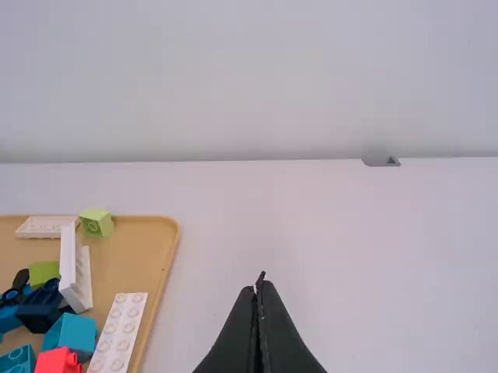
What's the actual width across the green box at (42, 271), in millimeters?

27 mm

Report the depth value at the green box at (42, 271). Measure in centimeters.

29.7 cm

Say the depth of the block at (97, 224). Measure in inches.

14.7 in

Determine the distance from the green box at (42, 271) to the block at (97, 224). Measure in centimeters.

8.7 cm

